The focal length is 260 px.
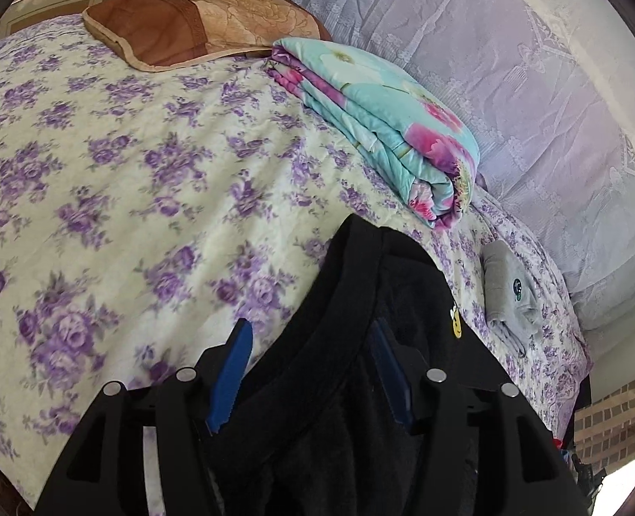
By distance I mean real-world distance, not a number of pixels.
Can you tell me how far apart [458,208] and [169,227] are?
1.266ft

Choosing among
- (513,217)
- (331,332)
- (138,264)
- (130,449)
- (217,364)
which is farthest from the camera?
(513,217)

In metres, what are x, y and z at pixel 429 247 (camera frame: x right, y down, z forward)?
(0.167, -0.016, 0.368)

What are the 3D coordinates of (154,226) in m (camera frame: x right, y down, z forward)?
(-0.119, -0.024, 0.166)

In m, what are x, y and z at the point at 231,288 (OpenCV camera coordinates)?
(-0.060, 0.022, 0.178)

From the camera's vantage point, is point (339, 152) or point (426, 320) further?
point (339, 152)

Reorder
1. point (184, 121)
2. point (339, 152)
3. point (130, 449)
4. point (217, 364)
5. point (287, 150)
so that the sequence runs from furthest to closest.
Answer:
point (339, 152) > point (287, 150) > point (184, 121) > point (217, 364) > point (130, 449)

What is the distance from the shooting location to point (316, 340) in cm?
18.2

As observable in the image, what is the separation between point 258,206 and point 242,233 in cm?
3.2

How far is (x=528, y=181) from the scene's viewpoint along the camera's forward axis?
572 mm

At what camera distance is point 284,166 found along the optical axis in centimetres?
25.9

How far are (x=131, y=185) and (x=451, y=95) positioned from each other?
769mm

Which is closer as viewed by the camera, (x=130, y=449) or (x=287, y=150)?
(x=130, y=449)

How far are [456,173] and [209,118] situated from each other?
13.66 inches

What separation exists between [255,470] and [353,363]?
0.347 ft

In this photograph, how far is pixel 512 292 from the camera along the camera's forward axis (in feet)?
1.448

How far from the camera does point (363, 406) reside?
17.0 cm

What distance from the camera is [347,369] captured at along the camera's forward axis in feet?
0.588

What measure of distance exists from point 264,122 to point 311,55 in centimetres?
19.9

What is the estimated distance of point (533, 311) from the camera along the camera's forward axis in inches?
18.35

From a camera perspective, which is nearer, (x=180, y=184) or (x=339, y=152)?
(x=180, y=184)

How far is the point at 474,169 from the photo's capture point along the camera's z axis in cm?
47.0

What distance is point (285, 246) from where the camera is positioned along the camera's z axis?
0.775ft
